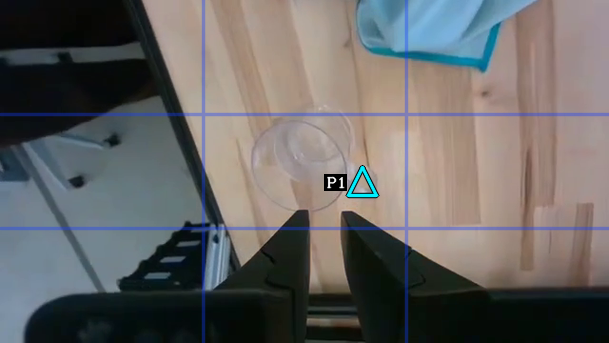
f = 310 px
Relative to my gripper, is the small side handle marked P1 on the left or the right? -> Right
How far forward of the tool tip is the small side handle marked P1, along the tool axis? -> ~18.7 cm
